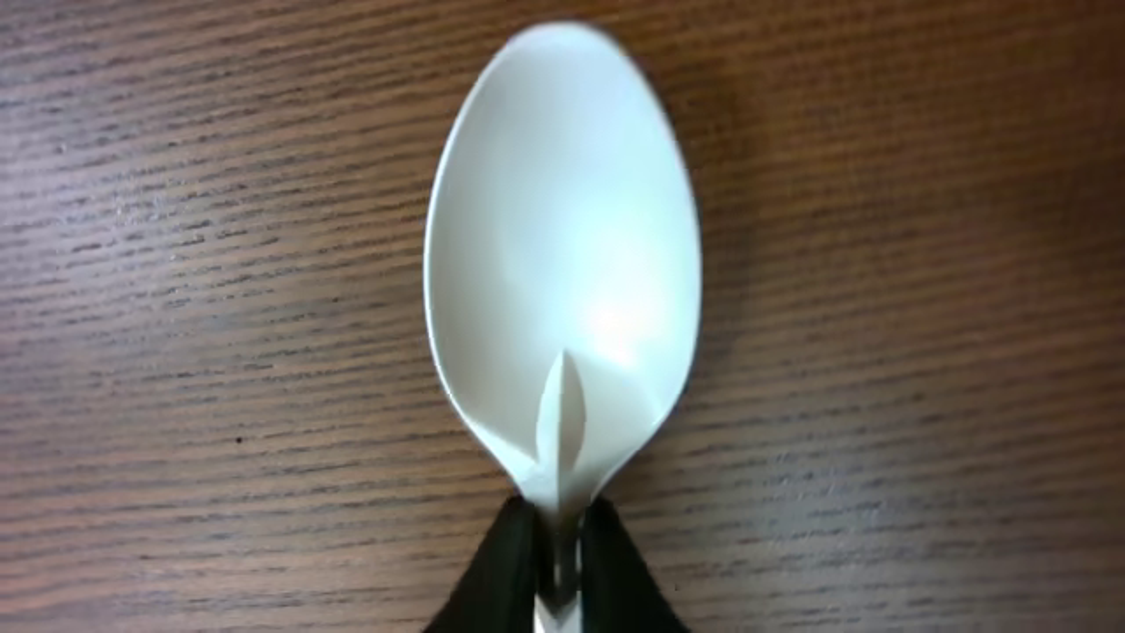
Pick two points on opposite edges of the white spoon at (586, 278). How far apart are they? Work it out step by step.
Actual size ≈ 4.0 cm
Opposite edges: (424, 278), (700, 278)
Size in the image = 700 − 424 = 276 px
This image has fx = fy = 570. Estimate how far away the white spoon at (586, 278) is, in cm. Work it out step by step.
Distance = focal length × actual size ÷ size in the image = 570 × 4.0 ÷ 276 = 8.3 cm
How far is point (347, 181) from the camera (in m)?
0.086
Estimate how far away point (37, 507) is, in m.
0.101
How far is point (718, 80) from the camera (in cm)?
8.1
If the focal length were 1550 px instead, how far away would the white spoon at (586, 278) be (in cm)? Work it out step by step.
Distance = focal length × actual size ÷ size in the image = 1550 × 4.0 ÷ 276 = 22.5 cm
